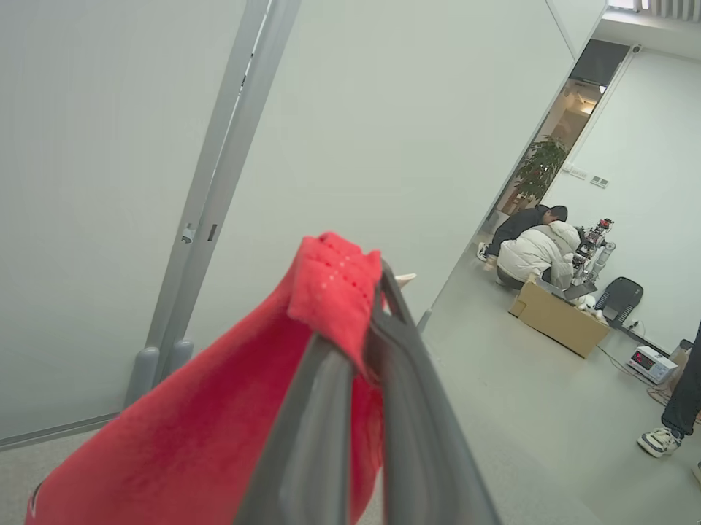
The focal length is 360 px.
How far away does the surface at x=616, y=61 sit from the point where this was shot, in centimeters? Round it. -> ~372cm
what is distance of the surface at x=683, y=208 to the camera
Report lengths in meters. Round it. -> ~3.36m
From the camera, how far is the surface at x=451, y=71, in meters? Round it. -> ~0.79m
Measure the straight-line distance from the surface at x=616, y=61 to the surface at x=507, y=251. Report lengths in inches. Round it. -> ~104in
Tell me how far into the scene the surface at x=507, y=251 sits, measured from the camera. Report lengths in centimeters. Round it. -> ~321cm
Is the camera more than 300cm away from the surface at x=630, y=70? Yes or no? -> yes
